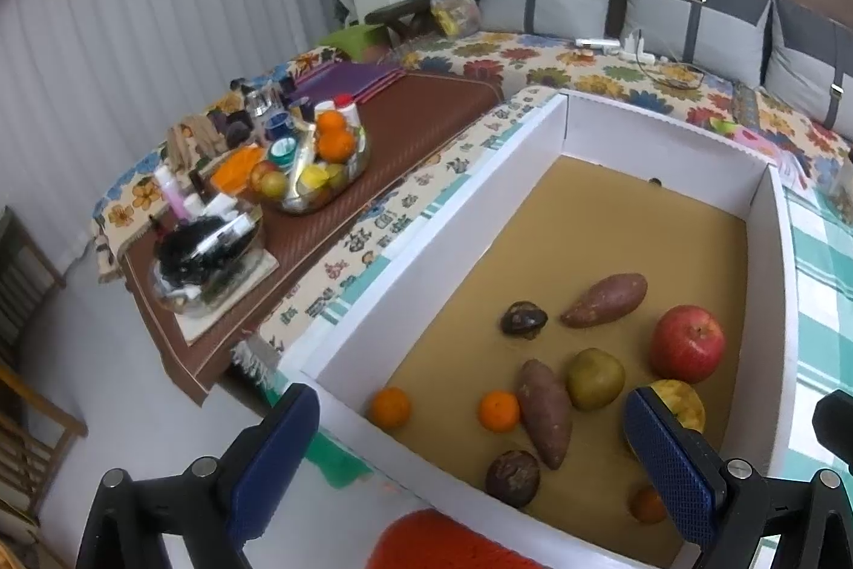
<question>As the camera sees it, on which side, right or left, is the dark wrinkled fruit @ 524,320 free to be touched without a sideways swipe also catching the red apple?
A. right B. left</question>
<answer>B. left</answer>
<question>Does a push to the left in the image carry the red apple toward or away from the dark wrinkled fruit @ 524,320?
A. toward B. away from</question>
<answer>A. toward</answer>
